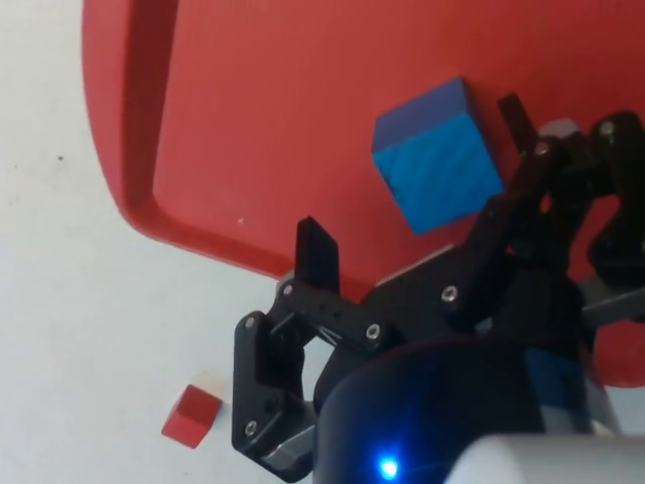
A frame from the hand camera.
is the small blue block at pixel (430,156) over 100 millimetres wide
No.
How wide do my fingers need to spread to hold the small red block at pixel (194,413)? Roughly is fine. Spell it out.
Thirty millimetres.
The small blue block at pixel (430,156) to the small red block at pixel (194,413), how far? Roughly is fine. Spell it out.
Two hundred seventy-six millimetres.
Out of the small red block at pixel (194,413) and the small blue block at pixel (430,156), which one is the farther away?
The small red block.
